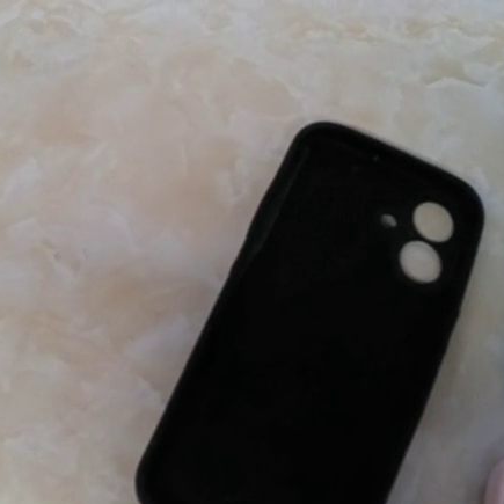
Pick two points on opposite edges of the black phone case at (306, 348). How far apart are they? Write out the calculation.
Real size ≈ 7.8 cm
Endpoints: (214, 306), (424, 404)
Size in the image = √((424 − 214)² + (404 − 306)²) = 232 px
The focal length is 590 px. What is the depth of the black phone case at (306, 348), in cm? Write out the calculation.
Distance = focal length × real size ÷ size in the image = 590 × 7.8 ÷ 232 = 19.8 cm
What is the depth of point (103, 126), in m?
0.225
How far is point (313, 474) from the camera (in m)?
0.182
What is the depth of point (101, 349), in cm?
20.0
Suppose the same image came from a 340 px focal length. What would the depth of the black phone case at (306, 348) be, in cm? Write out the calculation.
Distance = focal length × real size ÷ size in the image = 340 × 7.8 ÷ 232 = 11.4 cm
